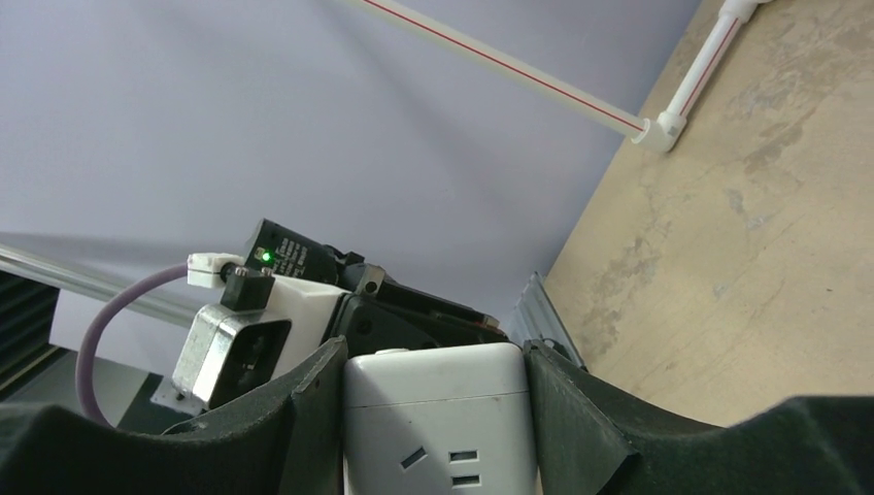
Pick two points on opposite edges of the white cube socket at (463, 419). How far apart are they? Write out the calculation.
Actual span ~ 4.8 cm
Opposite edges: (344, 419), (531, 419)
Span in pixels = 531 - 344 = 187 px
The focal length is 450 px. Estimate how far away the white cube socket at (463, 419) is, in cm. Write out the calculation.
Depth = focal length * actual span / span in pixels = 450 * 4.8 / 187 = 11.6 cm
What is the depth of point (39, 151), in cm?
70.9
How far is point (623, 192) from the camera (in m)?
0.64
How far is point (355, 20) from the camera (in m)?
0.65
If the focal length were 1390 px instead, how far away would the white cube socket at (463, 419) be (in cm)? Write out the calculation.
Depth = focal length * actual span / span in pixels = 1390 * 4.8 / 187 = 35.7 cm
